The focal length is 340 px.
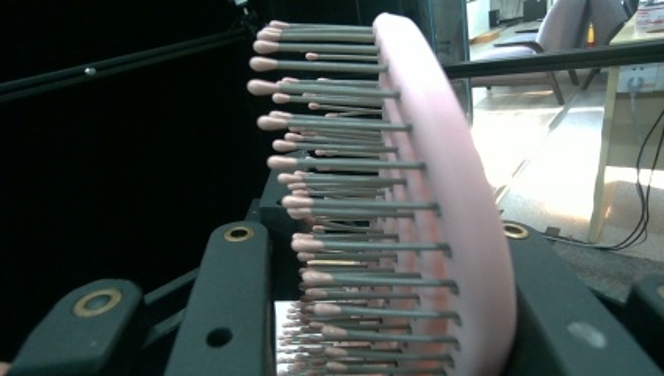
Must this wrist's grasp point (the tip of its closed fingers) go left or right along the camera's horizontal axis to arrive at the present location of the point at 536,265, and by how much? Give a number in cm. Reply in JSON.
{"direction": "right", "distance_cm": 3.2}

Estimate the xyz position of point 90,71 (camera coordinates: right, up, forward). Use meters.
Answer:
(-0.632, 0.309, 0.885)

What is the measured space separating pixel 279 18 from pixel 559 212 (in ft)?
4.821

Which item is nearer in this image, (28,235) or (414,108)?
(414,108)

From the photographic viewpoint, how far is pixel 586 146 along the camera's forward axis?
2.018 meters

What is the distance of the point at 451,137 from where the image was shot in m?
0.058

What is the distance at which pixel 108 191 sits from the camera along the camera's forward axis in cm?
97.1

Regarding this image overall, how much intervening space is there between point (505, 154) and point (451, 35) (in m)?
0.948

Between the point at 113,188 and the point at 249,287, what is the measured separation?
1.102 meters

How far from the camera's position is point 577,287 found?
0.202ft

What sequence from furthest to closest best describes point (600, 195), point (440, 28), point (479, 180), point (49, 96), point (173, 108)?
point (440, 28) → point (600, 195) → point (173, 108) → point (49, 96) → point (479, 180)

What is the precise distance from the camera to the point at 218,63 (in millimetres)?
1135

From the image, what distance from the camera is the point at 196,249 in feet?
3.891

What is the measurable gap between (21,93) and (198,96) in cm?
43.7

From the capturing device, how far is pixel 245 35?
116.8 cm

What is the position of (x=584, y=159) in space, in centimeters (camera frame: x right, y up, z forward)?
(143.6, 17.0, 190.5)

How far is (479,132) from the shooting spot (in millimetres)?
2610

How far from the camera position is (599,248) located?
1.311 meters

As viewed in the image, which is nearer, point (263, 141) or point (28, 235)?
point (28, 235)

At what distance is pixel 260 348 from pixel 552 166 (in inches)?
88.93

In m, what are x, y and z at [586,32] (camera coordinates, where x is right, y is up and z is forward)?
(2.015, 1.237, 2.657)

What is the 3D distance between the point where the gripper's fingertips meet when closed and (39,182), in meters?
1.064

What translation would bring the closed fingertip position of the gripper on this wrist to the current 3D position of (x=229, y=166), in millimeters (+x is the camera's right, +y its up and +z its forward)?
(-373, 88, 1108)

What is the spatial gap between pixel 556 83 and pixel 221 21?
114.73 inches

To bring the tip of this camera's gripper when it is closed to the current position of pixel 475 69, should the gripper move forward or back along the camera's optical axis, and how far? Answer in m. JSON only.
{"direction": "forward", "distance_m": 0.802}

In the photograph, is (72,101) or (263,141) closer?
(72,101)

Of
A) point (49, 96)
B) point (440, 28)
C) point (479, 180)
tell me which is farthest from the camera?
point (440, 28)
